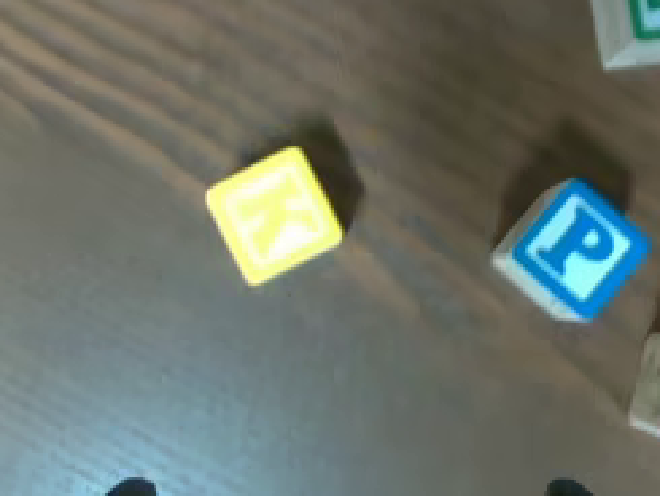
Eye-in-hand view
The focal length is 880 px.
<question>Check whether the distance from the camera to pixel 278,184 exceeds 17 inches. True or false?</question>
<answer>False</answer>
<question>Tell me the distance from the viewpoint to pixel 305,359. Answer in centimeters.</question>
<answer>Roughly 27.5 centimeters</answer>
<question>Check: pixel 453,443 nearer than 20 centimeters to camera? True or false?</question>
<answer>False</answer>
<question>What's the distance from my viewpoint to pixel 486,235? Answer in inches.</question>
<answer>Roughly 10.9 inches</answer>
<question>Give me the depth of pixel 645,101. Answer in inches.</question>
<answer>Roughly 11.0 inches</answer>
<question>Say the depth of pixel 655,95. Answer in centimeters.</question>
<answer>Roughly 27.9 centimeters</answer>
